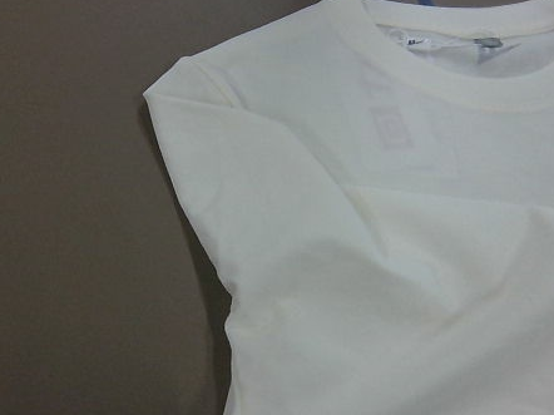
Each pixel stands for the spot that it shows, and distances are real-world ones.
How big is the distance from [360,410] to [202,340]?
7.4 cm

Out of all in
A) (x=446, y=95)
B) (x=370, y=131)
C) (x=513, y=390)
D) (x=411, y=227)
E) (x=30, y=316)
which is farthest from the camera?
(x=446, y=95)

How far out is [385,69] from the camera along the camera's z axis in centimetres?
35.8

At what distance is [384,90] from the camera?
0.349 meters

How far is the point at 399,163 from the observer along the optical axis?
32.5cm

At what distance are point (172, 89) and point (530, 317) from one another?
21.7cm

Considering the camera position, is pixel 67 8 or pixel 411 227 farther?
pixel 67 8

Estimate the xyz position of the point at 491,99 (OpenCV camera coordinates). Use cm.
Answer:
(13.0, -6.6, 36.3)

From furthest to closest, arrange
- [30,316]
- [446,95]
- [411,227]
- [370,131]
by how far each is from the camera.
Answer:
[446,95] > [370,131] > [411,227] > [30,316]

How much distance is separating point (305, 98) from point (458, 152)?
9.2 centimetres

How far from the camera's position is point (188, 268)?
0.272 meters

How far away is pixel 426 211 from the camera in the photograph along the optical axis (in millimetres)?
313

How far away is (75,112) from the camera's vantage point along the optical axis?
0.302 meters

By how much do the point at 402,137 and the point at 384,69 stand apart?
0.050m

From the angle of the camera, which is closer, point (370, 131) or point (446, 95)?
point (370, 131)

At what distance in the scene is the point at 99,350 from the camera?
24.6cm

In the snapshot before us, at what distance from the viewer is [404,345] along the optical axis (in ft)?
0.893

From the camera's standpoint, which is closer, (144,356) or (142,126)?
(144,356)

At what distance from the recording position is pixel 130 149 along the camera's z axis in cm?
29.8

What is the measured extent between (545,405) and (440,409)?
51 millimetres

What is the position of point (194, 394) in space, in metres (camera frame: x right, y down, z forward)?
(-0.035, 0.079, 0.246)

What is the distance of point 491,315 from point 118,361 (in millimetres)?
177

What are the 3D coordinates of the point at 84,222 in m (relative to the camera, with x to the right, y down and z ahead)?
(-0.092, 0.007, 0.273)
